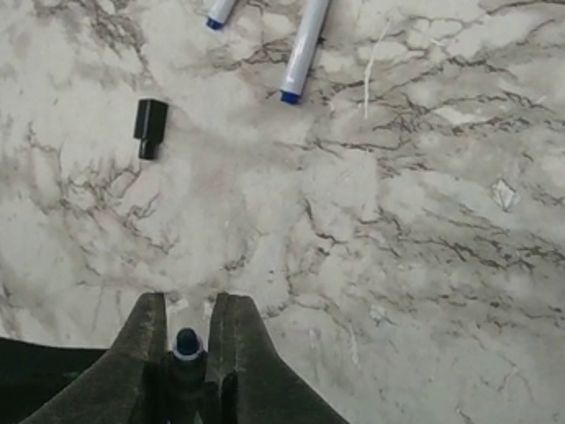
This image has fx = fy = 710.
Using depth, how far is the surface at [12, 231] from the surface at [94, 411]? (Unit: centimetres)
46
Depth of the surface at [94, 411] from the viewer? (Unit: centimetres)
8
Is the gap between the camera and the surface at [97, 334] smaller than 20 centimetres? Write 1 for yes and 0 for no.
0
